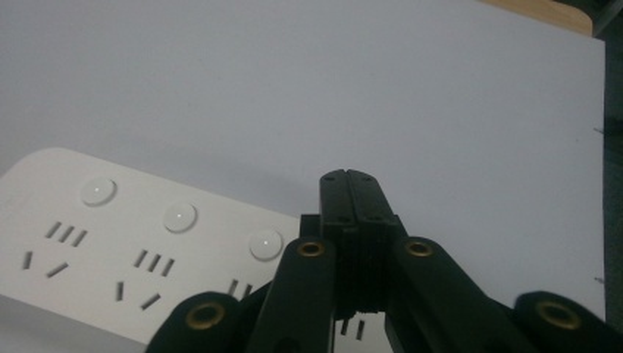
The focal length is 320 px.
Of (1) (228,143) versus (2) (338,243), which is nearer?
(2) (338,243)

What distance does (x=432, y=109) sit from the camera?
240mm

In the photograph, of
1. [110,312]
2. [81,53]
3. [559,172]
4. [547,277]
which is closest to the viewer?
[110,312]

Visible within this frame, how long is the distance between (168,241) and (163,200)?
0.069 feet

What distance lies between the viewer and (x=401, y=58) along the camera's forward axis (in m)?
0.268

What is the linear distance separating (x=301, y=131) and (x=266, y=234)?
0.312ft

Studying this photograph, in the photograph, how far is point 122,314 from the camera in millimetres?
123

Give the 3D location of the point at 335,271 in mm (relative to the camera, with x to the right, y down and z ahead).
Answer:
(5, 20, 67)

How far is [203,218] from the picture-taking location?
14.6 centimetres

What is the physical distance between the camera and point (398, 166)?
8.27 inches

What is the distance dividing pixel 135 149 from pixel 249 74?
0.320 feet

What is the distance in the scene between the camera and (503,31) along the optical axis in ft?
0.988

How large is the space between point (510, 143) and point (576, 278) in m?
0.096

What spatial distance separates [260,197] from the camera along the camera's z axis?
0.190 metres

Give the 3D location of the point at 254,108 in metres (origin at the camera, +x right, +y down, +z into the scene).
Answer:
(-0.040, -0.048, 0.225)

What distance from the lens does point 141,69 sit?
236mm

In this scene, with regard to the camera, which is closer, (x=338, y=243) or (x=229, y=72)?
(x=338, y=243)

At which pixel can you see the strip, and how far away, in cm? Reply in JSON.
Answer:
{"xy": [110, 243], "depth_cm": 13.7}
